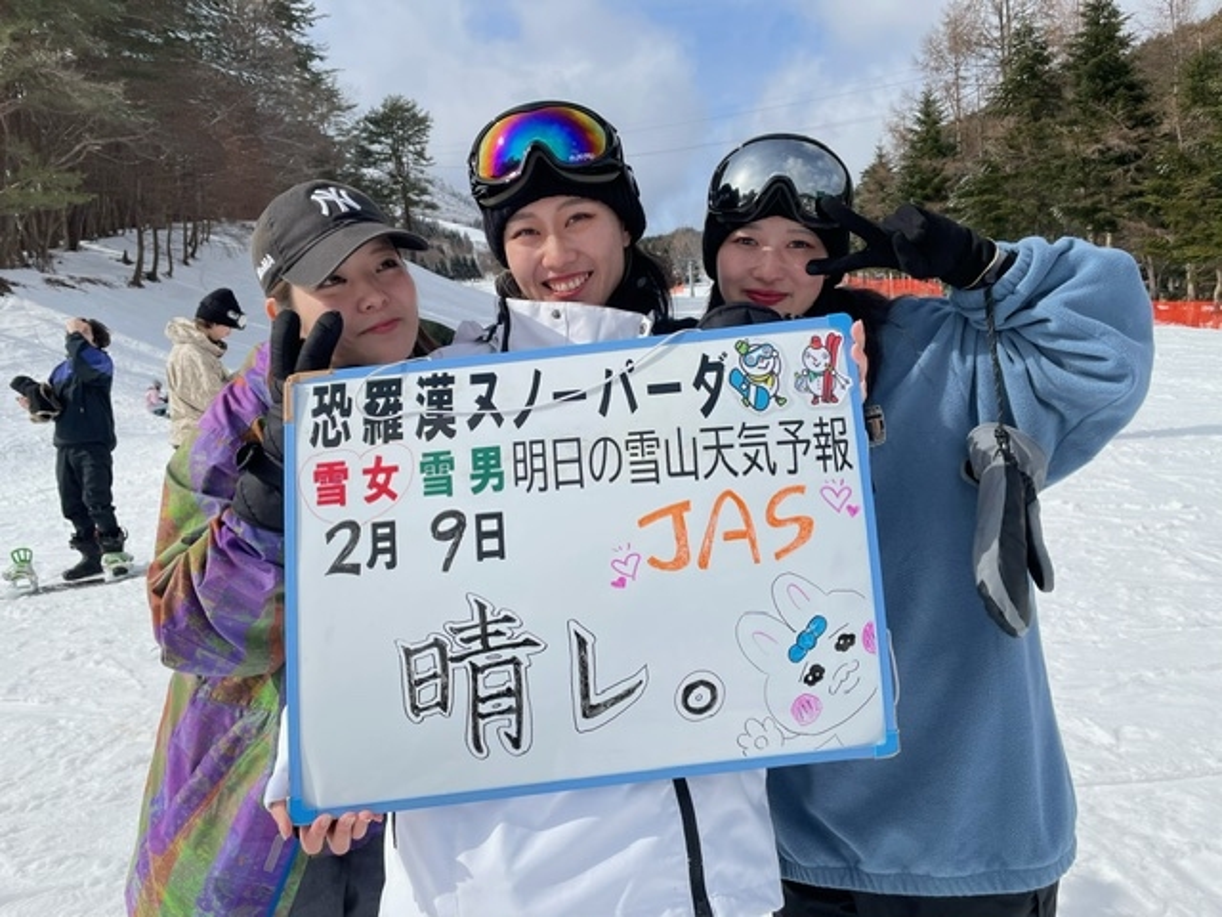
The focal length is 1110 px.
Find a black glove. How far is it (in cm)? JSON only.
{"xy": [272, 447], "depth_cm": 117.6}
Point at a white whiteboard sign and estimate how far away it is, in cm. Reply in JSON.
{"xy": [579, 568], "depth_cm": 112.9}
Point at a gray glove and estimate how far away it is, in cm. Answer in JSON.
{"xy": [1009, 524], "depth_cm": 118.5}
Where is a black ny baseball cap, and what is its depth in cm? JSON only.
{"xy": [317, 234], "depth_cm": 143.3}
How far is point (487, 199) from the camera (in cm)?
135.4
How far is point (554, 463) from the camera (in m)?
1.14
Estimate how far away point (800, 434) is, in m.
1.15
